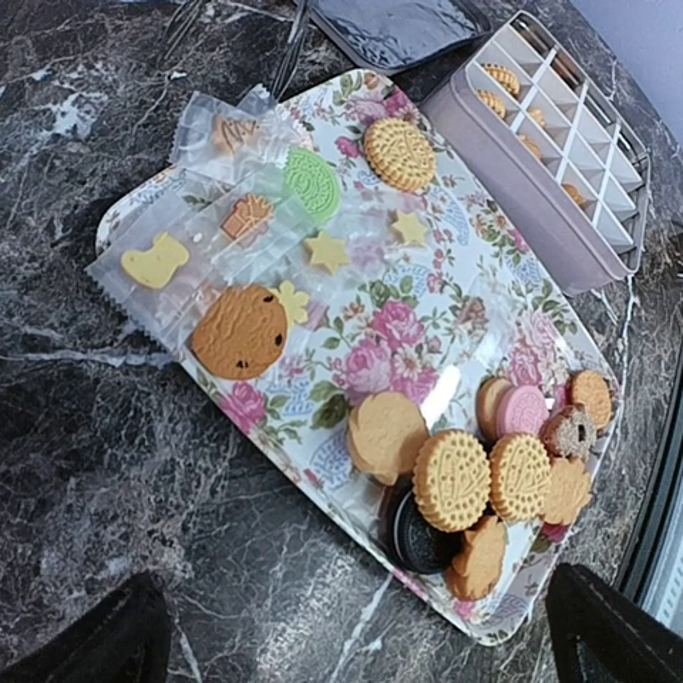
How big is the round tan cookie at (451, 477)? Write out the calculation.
Actual size ≈ 4.6 cm
Endpoints: (451, 431), (451, 531)
Size in pixels = 531 - 431 = 100 px
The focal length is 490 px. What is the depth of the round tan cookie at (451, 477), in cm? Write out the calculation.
Distance = focal length × actual size / size in pixels = 490 × 4.6 / 100 = 22.5 cm
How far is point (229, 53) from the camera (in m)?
0.246
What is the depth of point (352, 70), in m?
0.261
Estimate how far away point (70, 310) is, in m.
0.180
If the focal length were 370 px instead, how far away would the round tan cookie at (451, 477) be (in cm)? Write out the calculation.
Distance = focal length × actual size / size in pixels = 370 × 4.6 / 100 = 17.0 cm
